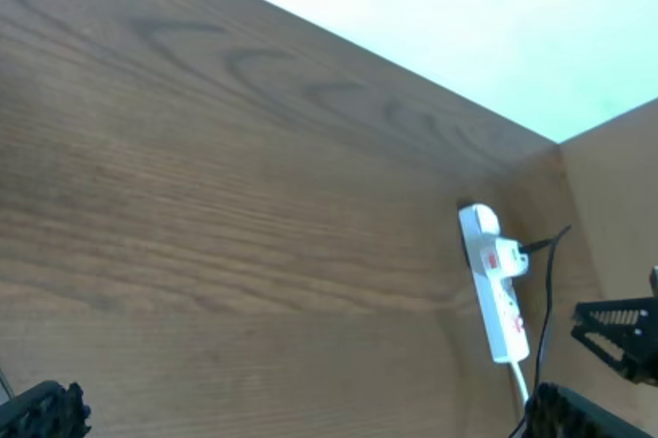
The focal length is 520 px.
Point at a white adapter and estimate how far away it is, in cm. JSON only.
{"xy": [499, 262], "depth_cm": 65.2}
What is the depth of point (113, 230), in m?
0.377
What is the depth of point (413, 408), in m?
0.531
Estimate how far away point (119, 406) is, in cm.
34.1
